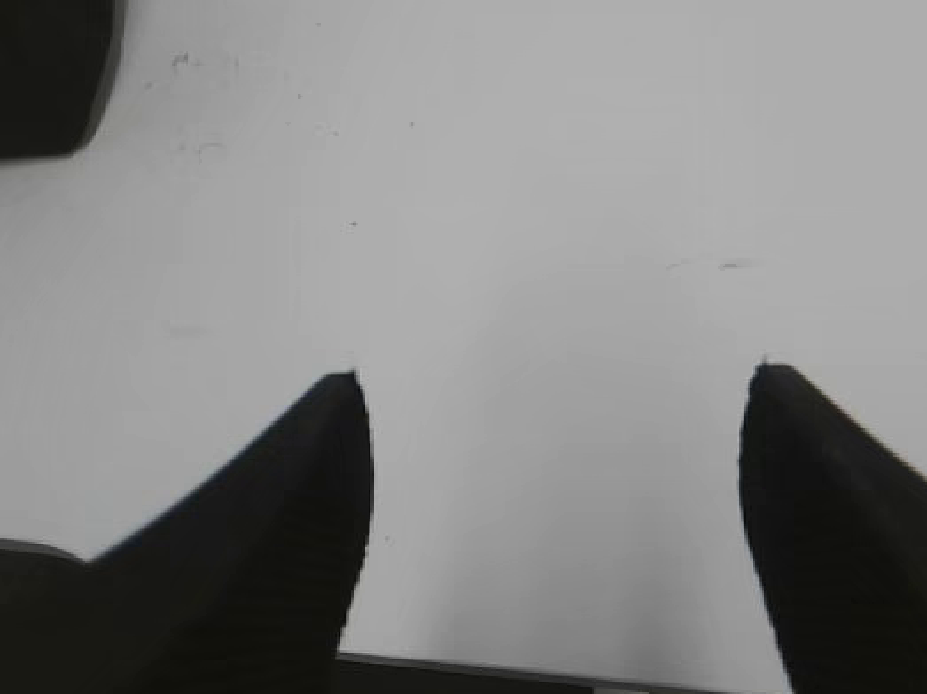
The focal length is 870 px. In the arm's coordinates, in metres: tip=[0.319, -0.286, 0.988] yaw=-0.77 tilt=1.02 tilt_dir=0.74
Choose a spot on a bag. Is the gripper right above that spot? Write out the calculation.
Bag: at (43, 9)
Spot straight below the gripper: (495, 677)
Gap right in the picture: about -0.190 m
Gap up in the picture: about 0.236 m
Picture right, in the arm's axes = (cos(yaw), sin(yaw)) = (cos(-0.77), sin(-0.77)) = (0.718, -0.696)
Picture up, in the arm's axes = (-sin(yaw), cos(yaw)) = (0.696, 0.718)
Move = gap right * picture right + gap up * picture up = -0.190 * (0.718, -0.696) + 0.236 * (0.696, 0.718) = (0.028, 0.302) m
Goal = tip + move = (0.319, -0.286) + (0.028, 0.302) = (0.347, 0.016) m
Distance to move = sqrt(0.028^2 + 0.302^2) = 0.303 m
Lined up (within 0.02 m)? 0.303 >= 0.02, so no
